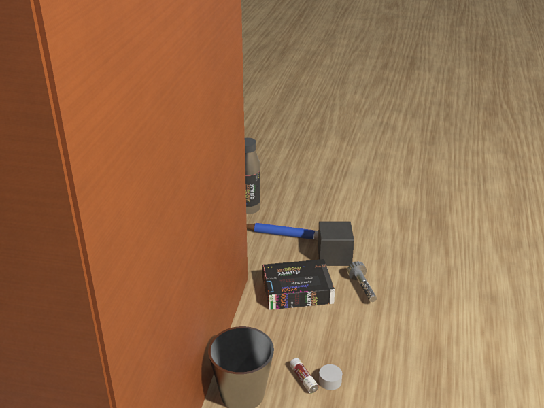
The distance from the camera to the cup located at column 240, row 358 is 818 mm.
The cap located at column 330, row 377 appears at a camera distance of 815 mm.
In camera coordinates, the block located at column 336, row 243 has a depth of 1001 mm.
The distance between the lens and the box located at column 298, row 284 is 945 mm.
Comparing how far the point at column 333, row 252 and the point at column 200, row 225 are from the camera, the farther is the point at column 333, row 252.
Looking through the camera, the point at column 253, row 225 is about 1095 mm away.
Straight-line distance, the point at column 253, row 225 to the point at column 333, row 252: 156 mm.
